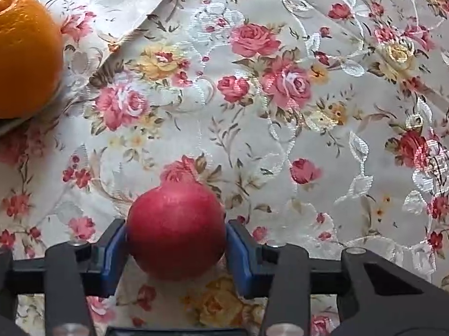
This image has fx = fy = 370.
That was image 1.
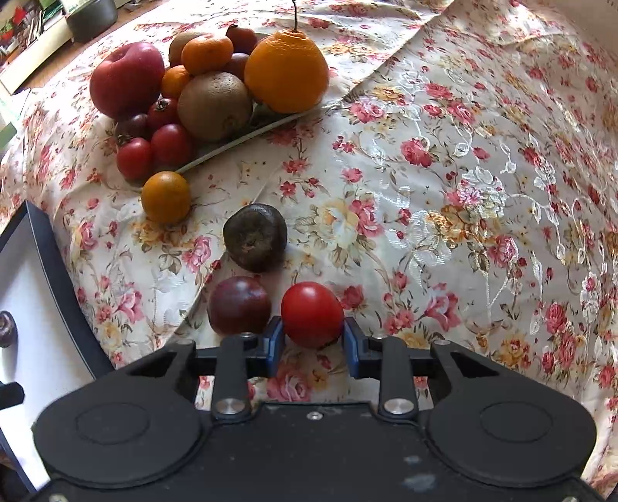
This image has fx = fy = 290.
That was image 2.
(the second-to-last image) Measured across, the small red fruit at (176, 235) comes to 4 centimetres.
